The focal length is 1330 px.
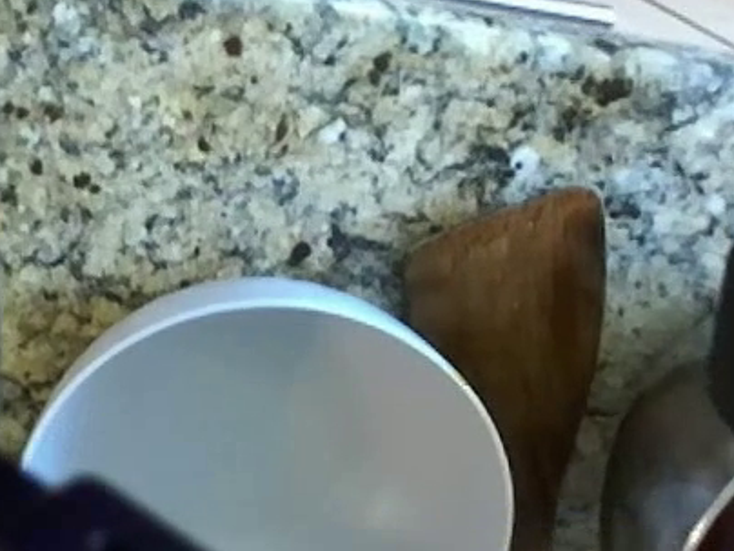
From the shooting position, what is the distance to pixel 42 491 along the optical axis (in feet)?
0.32

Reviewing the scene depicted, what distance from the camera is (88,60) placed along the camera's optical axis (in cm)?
45.3

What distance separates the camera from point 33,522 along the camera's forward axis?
94 mm

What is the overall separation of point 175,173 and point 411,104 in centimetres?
8.7

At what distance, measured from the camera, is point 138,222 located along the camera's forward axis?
480 millimetres

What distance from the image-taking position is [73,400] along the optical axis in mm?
468

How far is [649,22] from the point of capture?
77.9cm

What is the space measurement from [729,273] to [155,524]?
96mm

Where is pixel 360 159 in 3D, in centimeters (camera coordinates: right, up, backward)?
(-0.3, 4.2, -48.7)

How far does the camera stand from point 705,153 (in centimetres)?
51.2

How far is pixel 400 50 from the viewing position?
0.47 m

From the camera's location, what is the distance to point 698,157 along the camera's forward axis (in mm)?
512

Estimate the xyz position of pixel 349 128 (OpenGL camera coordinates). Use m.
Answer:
(-0.007, 0.053, -0.482)

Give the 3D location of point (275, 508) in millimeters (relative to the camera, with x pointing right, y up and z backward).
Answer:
(-37, -90, -535)
